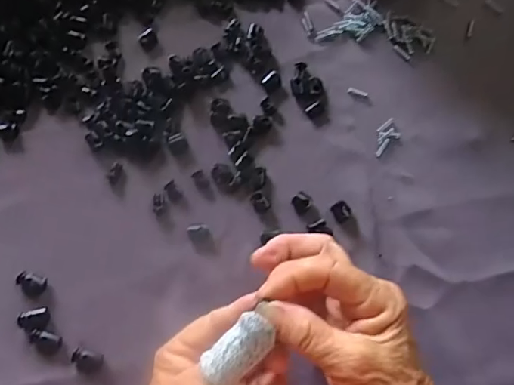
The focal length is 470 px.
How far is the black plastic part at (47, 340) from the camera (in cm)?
33.2
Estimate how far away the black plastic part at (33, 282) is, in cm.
34.0
